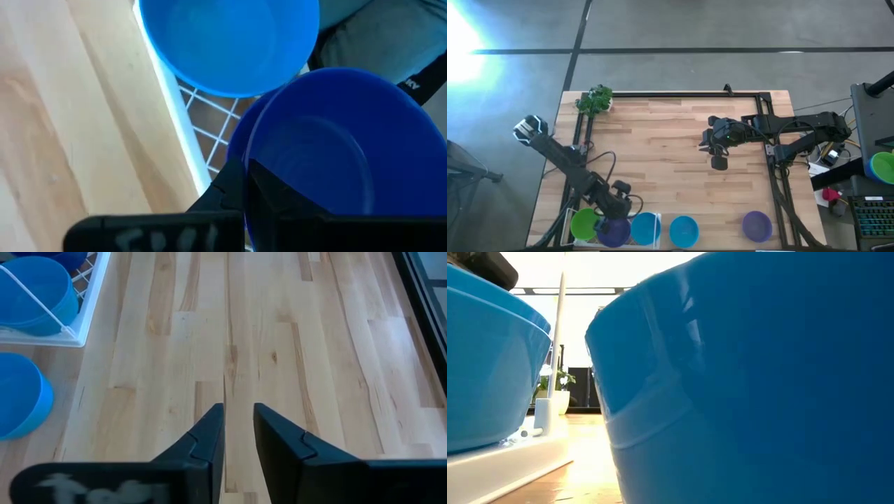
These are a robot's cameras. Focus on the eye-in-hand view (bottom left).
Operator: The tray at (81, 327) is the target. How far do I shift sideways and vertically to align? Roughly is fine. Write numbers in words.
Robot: left twenty-three centimetres, up zero centimetres
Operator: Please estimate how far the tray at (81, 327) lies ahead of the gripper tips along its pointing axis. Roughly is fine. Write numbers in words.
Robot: twenty-six centimetres
